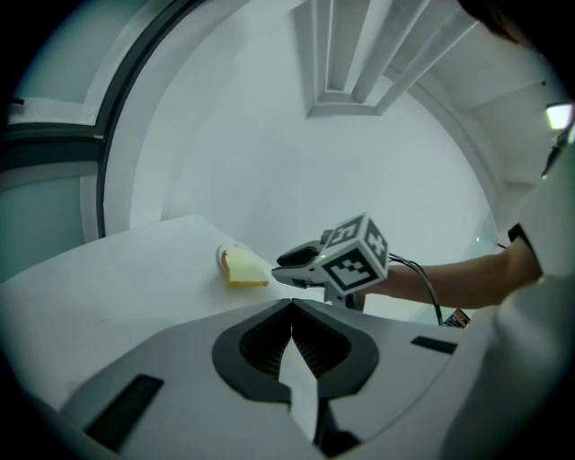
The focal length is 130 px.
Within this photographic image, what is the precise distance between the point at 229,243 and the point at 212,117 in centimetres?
42.2

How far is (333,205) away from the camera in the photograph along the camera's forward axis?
1.086 meters

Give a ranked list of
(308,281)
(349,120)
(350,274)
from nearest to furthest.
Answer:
(350,274), (308,281), (349,120)

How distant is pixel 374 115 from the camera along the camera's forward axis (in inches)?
33.07

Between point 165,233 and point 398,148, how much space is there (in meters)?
1.582

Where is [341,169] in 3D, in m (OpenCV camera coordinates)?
(0.429, -0.497, 1.004)

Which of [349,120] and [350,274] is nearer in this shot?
[350,274]

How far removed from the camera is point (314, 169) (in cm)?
103.6

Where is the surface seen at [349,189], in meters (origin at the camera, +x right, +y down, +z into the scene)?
(0.493, -0.341, 1.034)

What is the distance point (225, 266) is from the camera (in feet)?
1.048

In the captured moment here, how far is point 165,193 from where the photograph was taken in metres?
0.321

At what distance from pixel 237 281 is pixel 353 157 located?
1174mm

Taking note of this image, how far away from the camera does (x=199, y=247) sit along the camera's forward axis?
34.9cm

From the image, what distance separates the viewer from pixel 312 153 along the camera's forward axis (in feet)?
3.298

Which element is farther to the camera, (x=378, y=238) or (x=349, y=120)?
(x=349, y=120)

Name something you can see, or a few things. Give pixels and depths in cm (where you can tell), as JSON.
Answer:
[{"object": "plate", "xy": [219, 256], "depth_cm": 36.3}, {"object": "bread", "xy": [245, 269]}]

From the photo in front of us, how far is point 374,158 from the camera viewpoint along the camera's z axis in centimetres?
93.9

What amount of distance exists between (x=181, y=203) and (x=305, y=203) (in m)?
0.891
